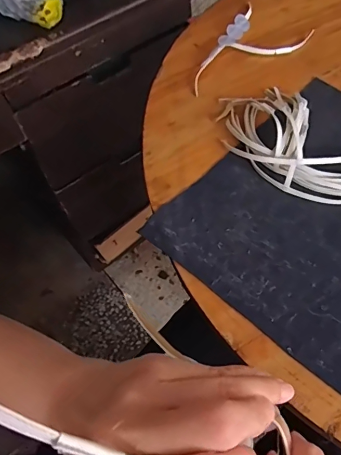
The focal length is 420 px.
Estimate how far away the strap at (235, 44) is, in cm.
60.6
